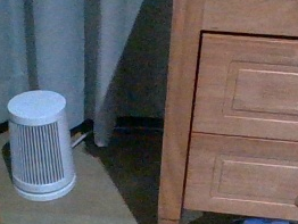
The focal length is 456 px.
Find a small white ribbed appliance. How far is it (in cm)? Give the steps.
Location: (42, 143)
Opposite edges: (32, 91), (46, 200)
Size in pixels = sqrt((46 - 32)**2 + (200 - 91)**2) = 110 px
Actual size ~ 22.2 cm
Distance = focal length * actual size / size in pixels = 456 * 22.2 / 110 = 92.0 cm
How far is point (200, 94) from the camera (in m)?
0.613
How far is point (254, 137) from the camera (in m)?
0.634
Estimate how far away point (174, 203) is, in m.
0.718
